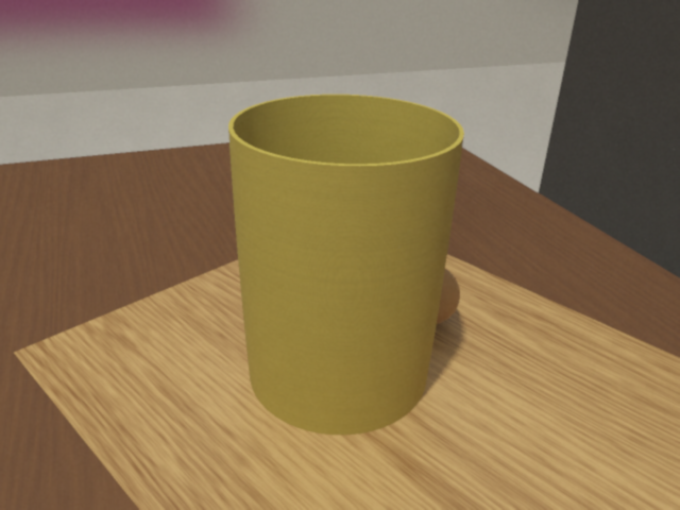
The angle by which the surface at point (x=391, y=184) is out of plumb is 0 degrees.
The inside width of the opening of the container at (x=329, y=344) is 10.5 centimeters.
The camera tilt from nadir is 61 degrees.
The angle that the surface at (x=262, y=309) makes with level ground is 89 degrees.
